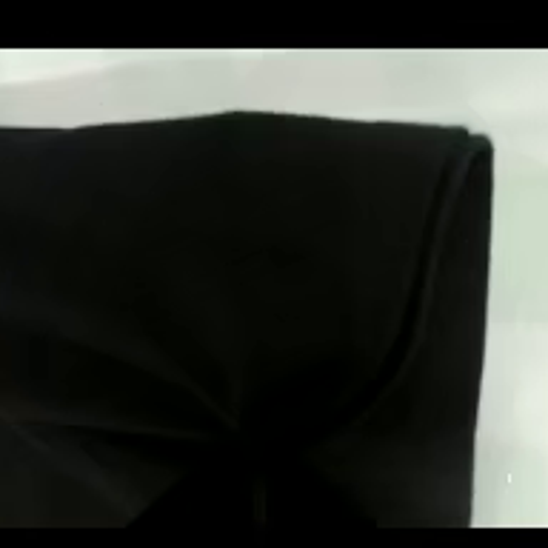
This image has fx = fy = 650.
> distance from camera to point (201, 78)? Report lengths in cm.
19.3 centimetres
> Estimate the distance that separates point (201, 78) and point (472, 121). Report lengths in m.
0.076 metres
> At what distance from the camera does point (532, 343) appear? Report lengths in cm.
19.1 centimetres
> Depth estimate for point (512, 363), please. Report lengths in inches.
7.7 inches
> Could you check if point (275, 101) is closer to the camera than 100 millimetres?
no
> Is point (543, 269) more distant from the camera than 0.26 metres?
no
